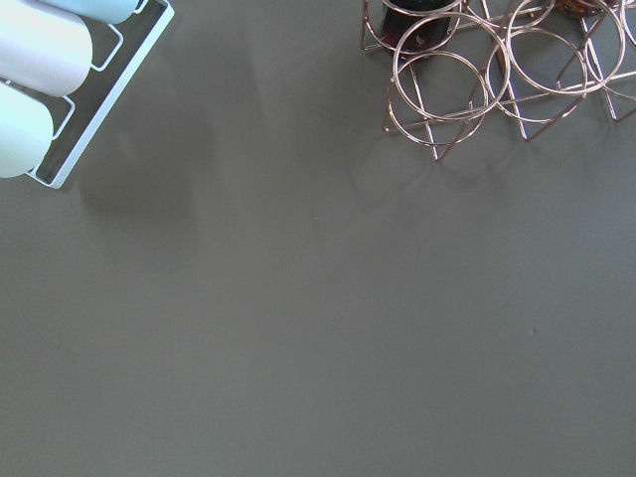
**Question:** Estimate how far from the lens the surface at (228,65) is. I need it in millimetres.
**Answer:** 491

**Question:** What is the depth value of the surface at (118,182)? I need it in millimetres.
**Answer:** 485

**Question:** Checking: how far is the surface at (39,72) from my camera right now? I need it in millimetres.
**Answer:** 390

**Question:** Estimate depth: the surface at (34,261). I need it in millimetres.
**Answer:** 481

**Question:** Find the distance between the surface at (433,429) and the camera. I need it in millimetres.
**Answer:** 436

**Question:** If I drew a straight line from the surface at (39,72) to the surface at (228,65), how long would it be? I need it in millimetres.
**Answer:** 179

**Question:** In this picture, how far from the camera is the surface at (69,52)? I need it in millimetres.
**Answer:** 392

